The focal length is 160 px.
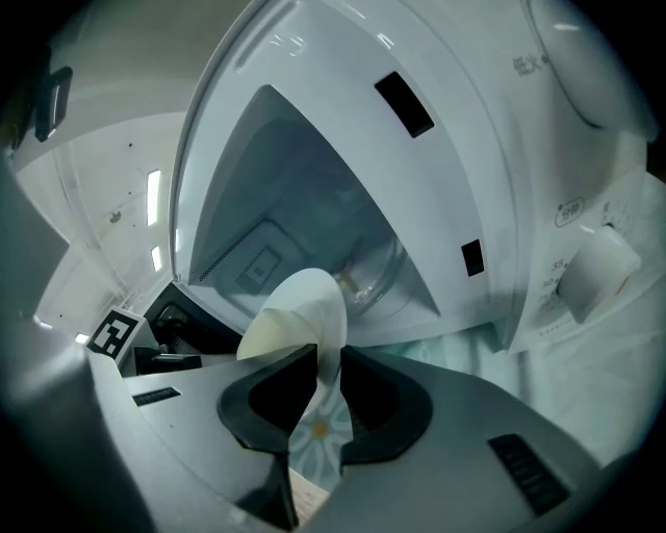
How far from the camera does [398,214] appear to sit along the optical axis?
66 mm

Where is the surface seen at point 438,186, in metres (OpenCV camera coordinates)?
(0.042, -0.031, 0.051)

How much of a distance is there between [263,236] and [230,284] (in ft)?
0.482

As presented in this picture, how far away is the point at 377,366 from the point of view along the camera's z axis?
66 mm

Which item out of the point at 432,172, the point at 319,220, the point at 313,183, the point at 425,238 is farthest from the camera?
the point at 319,220

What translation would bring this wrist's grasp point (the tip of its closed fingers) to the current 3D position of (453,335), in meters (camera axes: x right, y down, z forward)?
(0.121, 0.013, 0.011)

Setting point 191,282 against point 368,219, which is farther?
point 368,219

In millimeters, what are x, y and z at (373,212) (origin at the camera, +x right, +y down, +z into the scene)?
(90, -113, 323)

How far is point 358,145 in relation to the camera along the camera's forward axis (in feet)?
0.165

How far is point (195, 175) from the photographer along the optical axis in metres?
0.069

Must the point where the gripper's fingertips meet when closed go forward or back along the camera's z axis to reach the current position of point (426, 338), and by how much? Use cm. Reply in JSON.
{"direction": "forward", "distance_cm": 2.9}

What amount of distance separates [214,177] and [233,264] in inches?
10.18

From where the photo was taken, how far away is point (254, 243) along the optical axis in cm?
34.5

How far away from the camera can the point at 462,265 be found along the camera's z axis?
0.070 meters

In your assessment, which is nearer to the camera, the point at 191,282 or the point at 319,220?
the point at 191,282

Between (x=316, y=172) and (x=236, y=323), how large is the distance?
1.055 feet

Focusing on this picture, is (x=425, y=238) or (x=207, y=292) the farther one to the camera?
(x=207, y=292)

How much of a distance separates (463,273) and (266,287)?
34.6 centimetres

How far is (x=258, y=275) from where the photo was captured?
0.334 metres

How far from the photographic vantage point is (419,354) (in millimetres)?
130

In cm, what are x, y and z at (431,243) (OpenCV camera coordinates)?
(4.9, -1.1, 6.9)

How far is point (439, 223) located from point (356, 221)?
296 mm

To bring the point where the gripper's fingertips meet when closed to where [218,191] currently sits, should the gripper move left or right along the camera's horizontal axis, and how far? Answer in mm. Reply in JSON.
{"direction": "left", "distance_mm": 72}

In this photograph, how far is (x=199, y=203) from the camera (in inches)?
3.30

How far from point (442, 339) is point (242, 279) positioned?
1.130ft

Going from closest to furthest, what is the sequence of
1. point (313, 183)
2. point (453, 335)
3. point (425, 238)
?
point (425, 238)
point (453, 335)
point (313, 183)

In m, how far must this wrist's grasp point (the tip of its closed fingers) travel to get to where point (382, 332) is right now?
0.071
